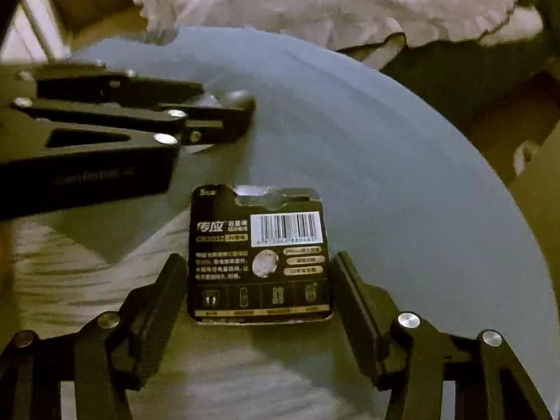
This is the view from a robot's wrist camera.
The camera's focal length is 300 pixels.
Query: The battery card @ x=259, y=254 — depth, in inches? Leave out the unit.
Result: 4.8
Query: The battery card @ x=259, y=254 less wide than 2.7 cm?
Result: No
